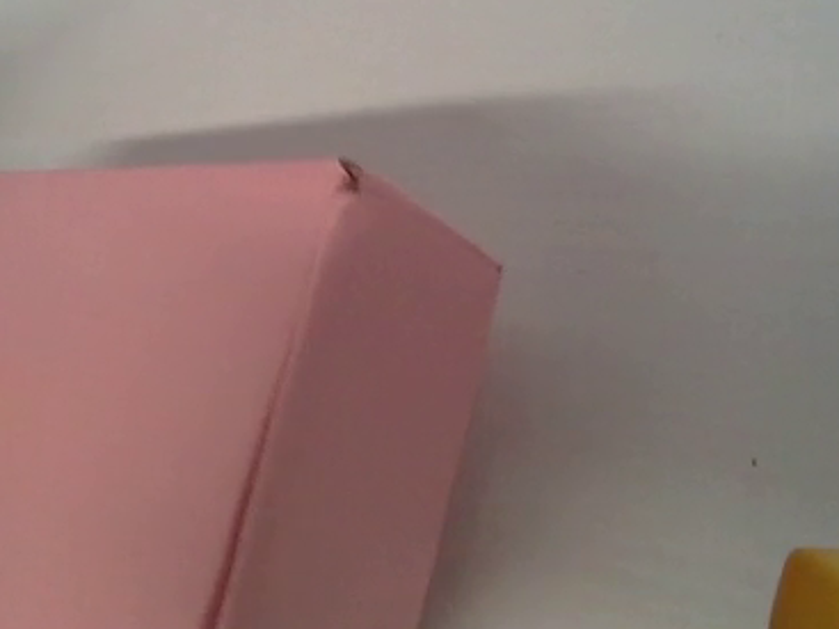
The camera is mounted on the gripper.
**In the approach direction, what's the distance between the fingertips and the pink box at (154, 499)?**
About 4.2cm

**Left or right: which way must the jaws travel to line up with the pink box?**
Left

